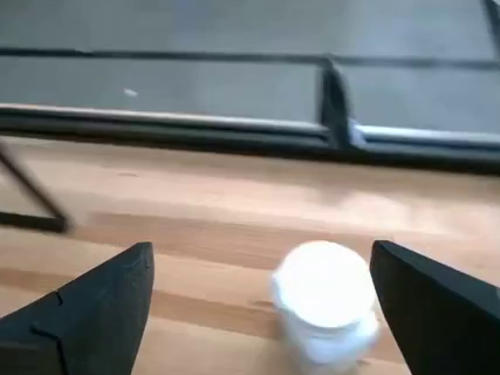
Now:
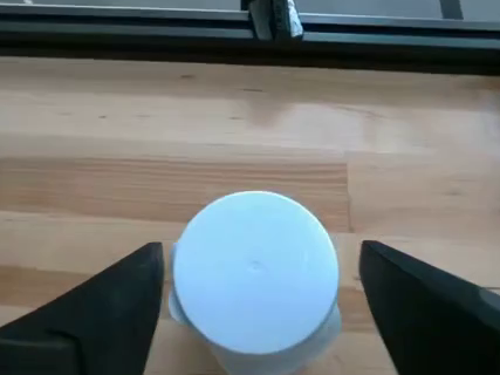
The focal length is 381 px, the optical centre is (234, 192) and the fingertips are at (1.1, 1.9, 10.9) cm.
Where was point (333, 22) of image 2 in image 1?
[388, 139]
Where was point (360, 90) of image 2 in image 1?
[406, 187]
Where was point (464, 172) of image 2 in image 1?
[489, 252]
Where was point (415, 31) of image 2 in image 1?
[450, 146]
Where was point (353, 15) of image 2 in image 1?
[406, 131]
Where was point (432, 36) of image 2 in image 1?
[464, 151]
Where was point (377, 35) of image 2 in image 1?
[421, 148]
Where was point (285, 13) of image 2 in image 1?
[350, 130]
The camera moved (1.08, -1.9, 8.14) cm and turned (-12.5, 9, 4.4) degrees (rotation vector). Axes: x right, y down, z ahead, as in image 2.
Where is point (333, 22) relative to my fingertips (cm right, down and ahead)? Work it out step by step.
Same point in image 1: (388, 139)
Lens distortion: small
Without the rotation = (388, 139) rotated by (12.5, -9, -4.4) degrees = (321, 45)
Disparity in y = 45 - 22 = 23 px
Pixels from centre = 45 - 192 = -147 px
Depth = (focal length * move down - pixels from centre * move ahead) / disparity = (381 * (-1.9) - (-147) * 8.14) / 23 = (-723.9 - (-1196.58)) / 23 = 472.68 / 23 = 20.6 cm
Right of the camera = (x - centre x) * depth / focal length = (333 - 234) * 20.6 / 381 = 5.4 cm
Down from the camera = (y - centre y) * depth / focal length = (22 - 192) * 20.6 / 381 = -9.2 cm
From the fingertips = (right, down, depth) - fingertips = (5.4, -9.2, 20.6) - (1.1, 1.9, 10.9) = (4.3, -11.1, 9.7) cm
Between the fingers? no
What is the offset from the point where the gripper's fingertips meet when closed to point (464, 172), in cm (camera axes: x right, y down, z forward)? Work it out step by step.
Same point in image 1: (489, 252)
Lens distortion: small
Without the rotation = (489, 252) rotated by (12.5, -9, -4.4) degrees = (409, 151)
Disparity in x = 409 - 464 = -55 px
Pixels from centre = 409 - 234 = 175 px
Depth = (focal length * move right - pixels from centre * move ahead) / disparity = (381 * 1.08 - 175 * 8.14) / (-55) = (411.48 - 1424.5) / (-55) = -1013.02 / (-55) = 18.4 cm
Right of the camera = (x - centre x) * depth / focal length = (464 - 234) * 18.4 / 381 = 11.1 cm
Down from the camera = (y - centre y) * depth / focal length = (172 - 192) * 18.4 / 381 = -1.0 cm
From the fingertips = (right, down, depth) - fingertips = (11.1, -1.0, 18.4) - (1.1, 1.9, 10.9) = (10.0, -2.9, 7.5) cm
Between the fingers? no
